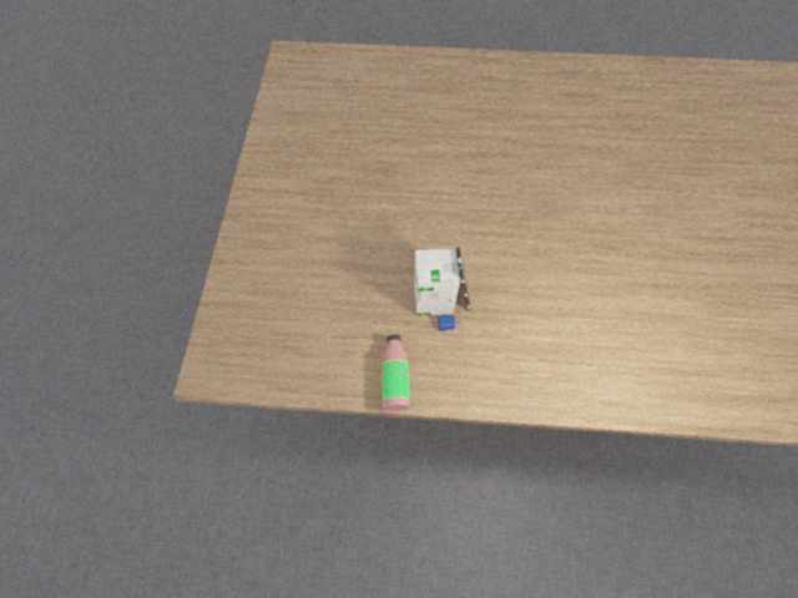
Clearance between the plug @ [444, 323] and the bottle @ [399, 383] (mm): 90 mm
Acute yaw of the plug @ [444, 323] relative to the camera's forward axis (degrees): 82 deg
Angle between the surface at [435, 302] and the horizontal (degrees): 90 deg
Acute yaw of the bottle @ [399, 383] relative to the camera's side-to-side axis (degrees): 88 deg
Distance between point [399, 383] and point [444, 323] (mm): 177 mm
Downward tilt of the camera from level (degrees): 64 deg
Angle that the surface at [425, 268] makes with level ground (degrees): 0 deg
